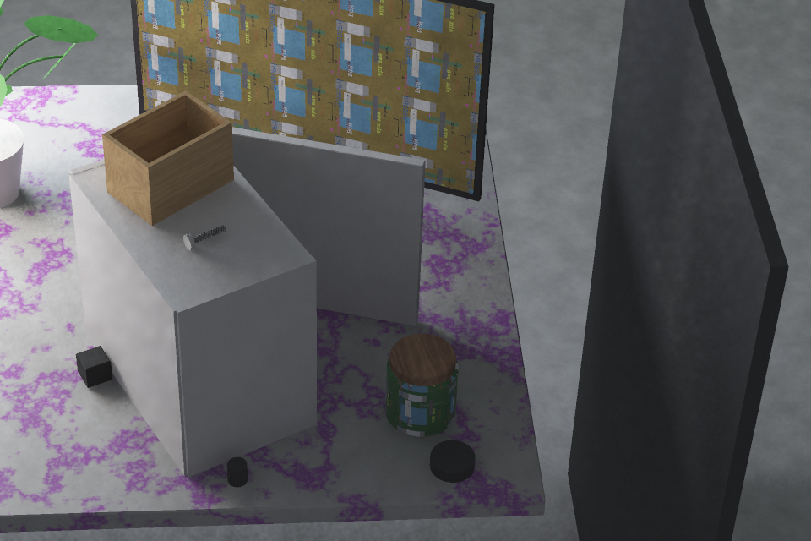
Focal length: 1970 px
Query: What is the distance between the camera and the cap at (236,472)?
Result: About 234 cm
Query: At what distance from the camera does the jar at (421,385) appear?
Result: About 237 cm
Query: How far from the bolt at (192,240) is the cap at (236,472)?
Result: About 29 cm
